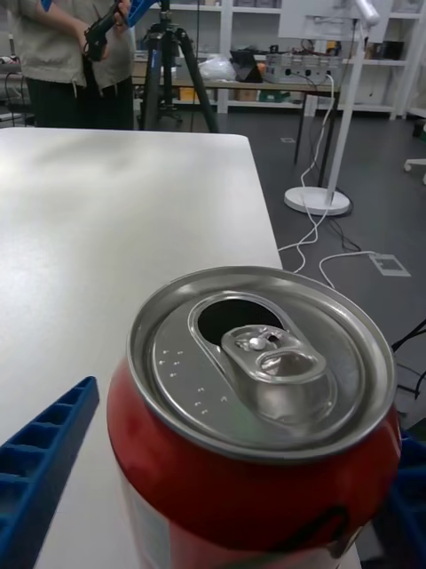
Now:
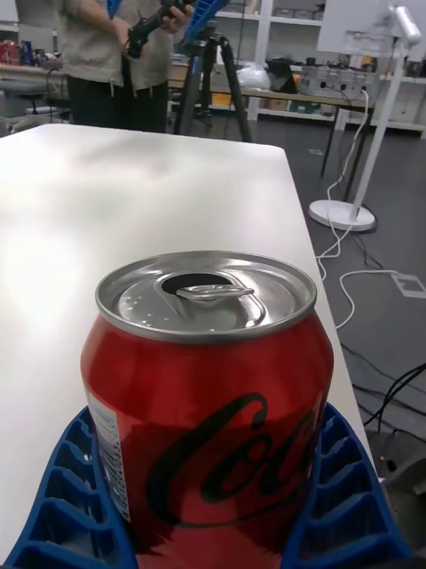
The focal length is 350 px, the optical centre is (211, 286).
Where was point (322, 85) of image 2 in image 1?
[287, 72]
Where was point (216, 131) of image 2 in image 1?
[185, 125]
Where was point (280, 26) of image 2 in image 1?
[242, 15]
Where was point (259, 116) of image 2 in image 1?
[229, 108]
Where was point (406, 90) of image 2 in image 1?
[371, 72]
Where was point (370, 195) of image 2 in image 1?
[342, 178]
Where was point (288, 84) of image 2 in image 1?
[253, 73]
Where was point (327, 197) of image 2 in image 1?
[302, 184]
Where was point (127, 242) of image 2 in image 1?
[80, 242]
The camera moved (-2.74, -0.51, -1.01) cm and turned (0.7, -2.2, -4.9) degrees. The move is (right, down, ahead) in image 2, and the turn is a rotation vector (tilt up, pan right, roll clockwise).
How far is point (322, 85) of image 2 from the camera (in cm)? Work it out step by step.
Same point in image 1: (287, 72)
Lens distortion: small
Without the rotation = (287, 72) rotated by (-0.7, 2.2, 4.9) degrees = (319, 84)
Shift in x = 319 - 322 = -3 px, too small to triangulate
Depth by eye ≈ 234.3 cm
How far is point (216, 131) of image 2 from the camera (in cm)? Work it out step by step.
Same point in image 1: (185, 125)
Lens distortion: small
Without the rotation = (185, 125) rotated by (-0.7, 2.2, 4.9) degrees = (212, 129)
Shift in x = 212 - 216 = -4 px, too small to triangulate
Depth by eye ≈ 413.3 cm
